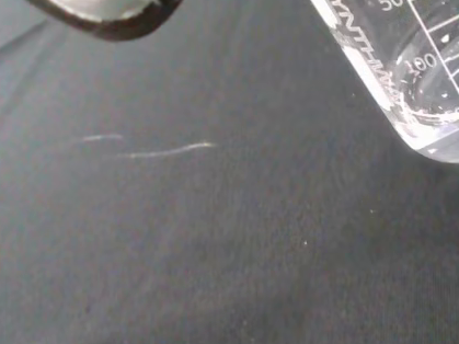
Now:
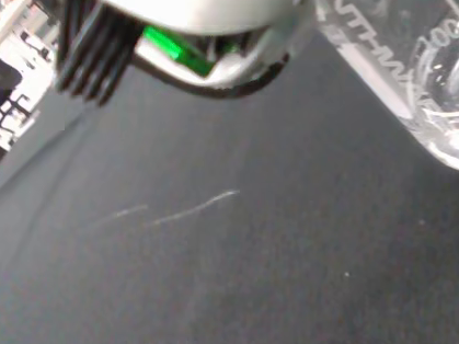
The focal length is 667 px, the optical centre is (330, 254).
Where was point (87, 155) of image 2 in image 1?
[56, 65]
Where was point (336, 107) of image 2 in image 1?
[310, 86]
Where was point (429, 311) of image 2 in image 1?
[367, 285]
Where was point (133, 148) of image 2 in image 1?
[107, 71]
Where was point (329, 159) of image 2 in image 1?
[299, 134]
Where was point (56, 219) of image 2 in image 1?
[23, 127]
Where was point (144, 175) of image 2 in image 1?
[119, 104]
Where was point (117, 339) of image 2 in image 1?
[92, 259]
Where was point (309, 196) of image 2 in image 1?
[279, 165]
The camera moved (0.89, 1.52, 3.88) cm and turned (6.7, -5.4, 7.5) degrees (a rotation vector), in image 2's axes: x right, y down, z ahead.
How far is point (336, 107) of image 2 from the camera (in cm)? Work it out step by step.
Match in image 1: (310, 86)
Lens distortion: small
With the camera's turn undone = (310, 86) rotated by (-6.7, 5.4, -7.5) degrees = (356, 167)
Parallax in y = 167 − 107 = 60 px
Pixels from centre = 167 − 254 = -87 px
Depth = (focal length × move down − pixels from centre × move ahead) / parallax = (667 × 1.52 − (-87) × 3.88) / 60 = (1013.84 − (-337.56)) / 60 = 1351.4 / 60 = 22.5 cm
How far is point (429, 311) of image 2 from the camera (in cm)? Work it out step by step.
Match in image 1: (367, 285)
Lens distortion: small
With the camera's turn undone = (367, 285) rotated by (-6.7, 5.4, -7.5) degrees = (440, 355)
Parallax in y = 355 − 311 = 44 px
Pixels from centre = 355 − 254 = 101 px
Depth = (focal length × move down − pixels from centre × move ahead) / parallax = (667 × 1.52 − 101 × 3.88) / 44 = (1013.84 − 391.88) / 44 = 621.96 / 44 = 14.1 cm
